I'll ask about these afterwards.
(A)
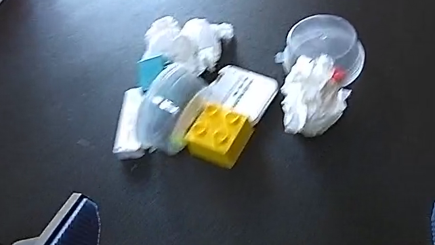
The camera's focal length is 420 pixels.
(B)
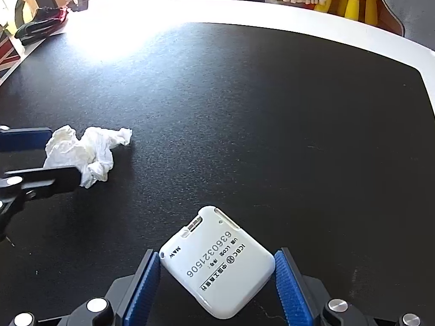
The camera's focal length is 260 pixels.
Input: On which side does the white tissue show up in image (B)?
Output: Left
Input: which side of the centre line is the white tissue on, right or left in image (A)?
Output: Right
